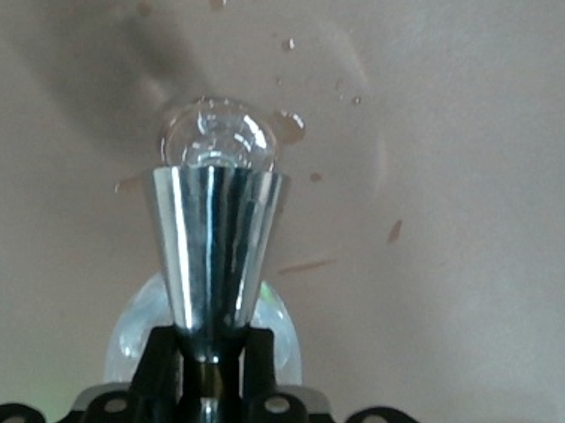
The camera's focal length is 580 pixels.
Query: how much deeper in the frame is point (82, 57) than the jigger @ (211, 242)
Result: 150 mm more distance.
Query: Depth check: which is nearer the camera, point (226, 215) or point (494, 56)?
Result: It's point (226, 215).
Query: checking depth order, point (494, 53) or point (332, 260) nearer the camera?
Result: That's point (494, 53).
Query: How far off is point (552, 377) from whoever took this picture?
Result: Maybe 518 mm.
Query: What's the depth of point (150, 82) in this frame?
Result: It's roughly 304 mm from the lens.
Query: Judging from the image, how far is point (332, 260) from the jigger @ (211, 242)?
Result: They're about 272 mm apart.
